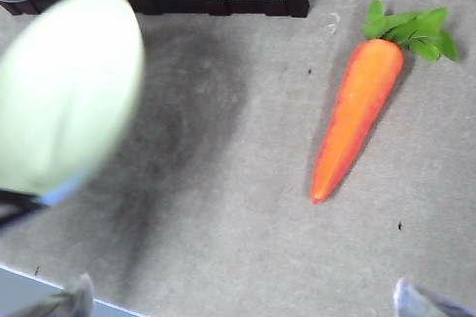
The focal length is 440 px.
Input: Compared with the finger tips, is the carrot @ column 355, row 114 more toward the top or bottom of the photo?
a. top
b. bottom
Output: a.
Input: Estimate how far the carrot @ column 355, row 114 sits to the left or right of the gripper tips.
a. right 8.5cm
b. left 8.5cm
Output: a.
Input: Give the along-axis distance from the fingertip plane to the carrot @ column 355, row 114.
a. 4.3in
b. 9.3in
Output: b.
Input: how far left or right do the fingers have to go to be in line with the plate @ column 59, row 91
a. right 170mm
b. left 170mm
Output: b.
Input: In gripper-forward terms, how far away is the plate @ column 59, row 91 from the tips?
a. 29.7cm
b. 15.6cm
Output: a.
